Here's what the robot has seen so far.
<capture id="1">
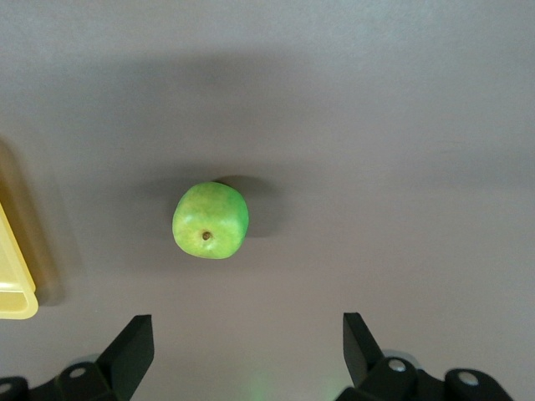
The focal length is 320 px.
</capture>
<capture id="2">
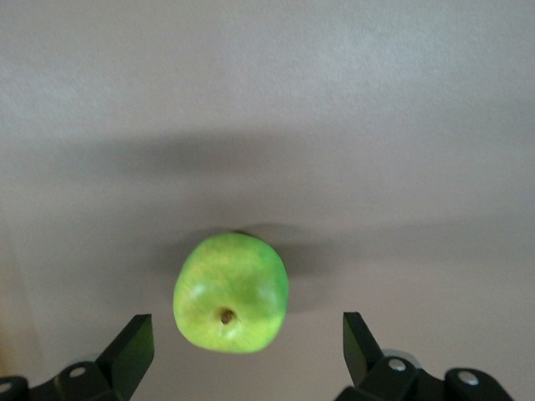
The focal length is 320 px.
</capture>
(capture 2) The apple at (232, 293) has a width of 7 centimetres.
